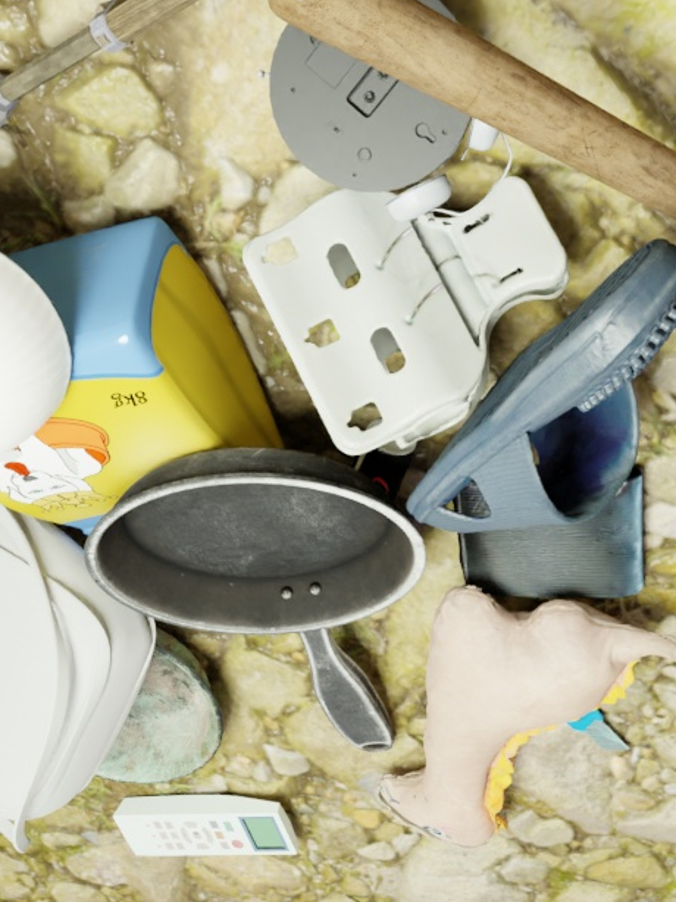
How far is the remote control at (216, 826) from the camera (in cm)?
103.7
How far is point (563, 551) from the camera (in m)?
0.790
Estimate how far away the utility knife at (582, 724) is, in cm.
88.7
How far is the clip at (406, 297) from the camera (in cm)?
68.2
